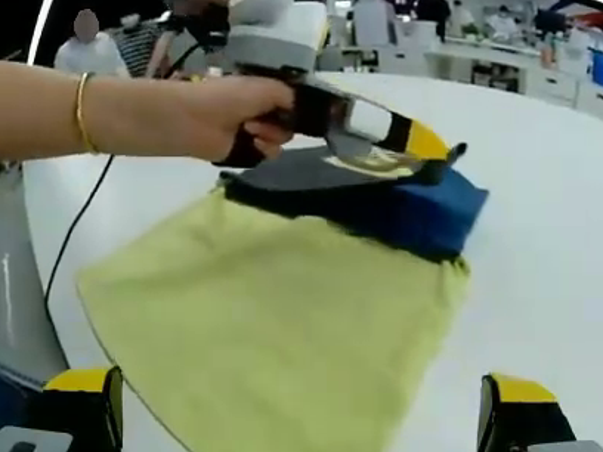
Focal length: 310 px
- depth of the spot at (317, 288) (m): 0.26
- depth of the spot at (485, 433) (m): 0.07
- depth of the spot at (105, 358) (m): 0.22
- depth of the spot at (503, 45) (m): 3.98
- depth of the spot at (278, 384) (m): 0.19
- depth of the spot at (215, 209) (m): 0.38
